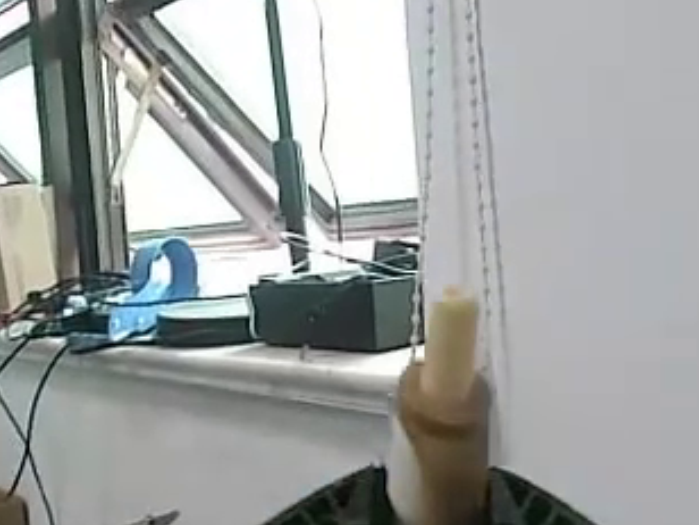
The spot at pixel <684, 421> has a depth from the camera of 520mm.
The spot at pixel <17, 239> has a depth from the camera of 1537mm.
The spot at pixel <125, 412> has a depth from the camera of 1128mm.
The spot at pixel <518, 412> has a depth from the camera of 623mm.
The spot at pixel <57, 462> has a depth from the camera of 1309mm.
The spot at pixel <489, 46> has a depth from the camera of 610mm.
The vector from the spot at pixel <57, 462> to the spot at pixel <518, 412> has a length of 836mm.
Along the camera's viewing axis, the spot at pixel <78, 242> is 1457mm out.
